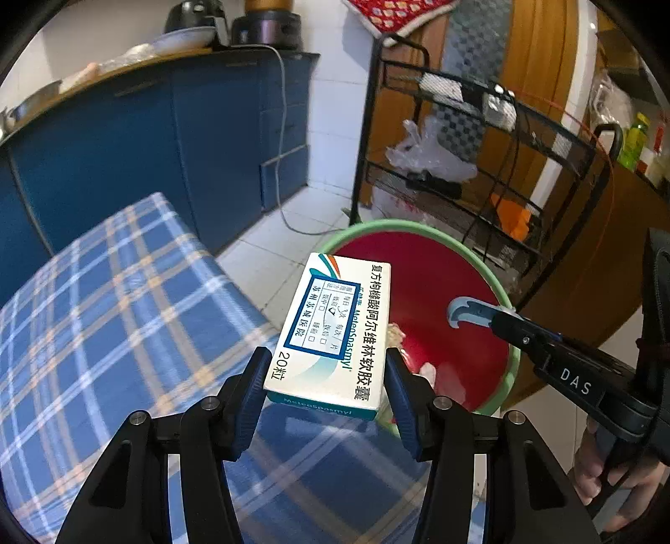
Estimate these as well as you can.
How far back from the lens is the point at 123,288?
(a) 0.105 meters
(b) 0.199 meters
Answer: (b) 0.199 meters
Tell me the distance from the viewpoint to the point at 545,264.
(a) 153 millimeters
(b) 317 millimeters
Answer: (b) 317 millimeters
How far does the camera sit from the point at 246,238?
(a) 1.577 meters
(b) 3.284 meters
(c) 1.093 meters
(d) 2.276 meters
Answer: (c) 1.093 meters
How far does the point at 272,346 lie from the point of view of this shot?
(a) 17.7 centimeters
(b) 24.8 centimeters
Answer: (a) 17.7 centimeters
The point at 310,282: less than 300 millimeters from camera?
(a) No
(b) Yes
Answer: (b) Yes
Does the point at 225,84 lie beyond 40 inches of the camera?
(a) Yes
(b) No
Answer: (b) No
